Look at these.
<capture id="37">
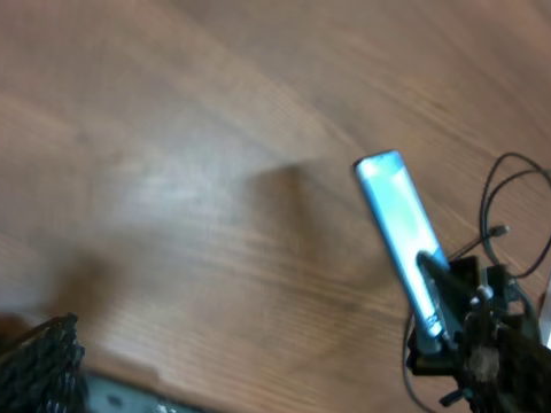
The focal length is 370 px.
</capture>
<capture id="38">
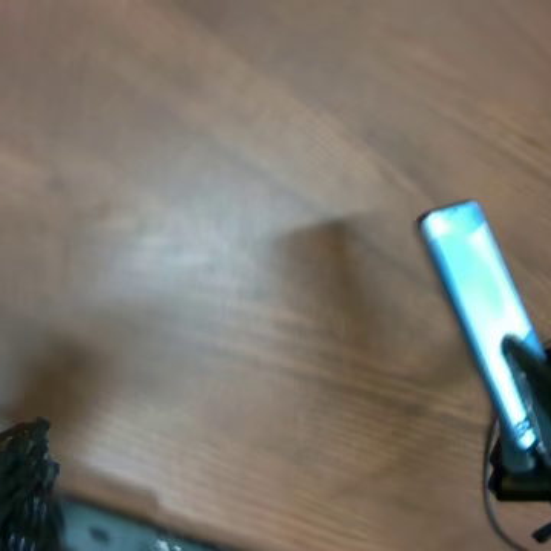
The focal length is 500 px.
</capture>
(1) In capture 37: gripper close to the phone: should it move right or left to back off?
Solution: left
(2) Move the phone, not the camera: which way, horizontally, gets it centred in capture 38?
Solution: left
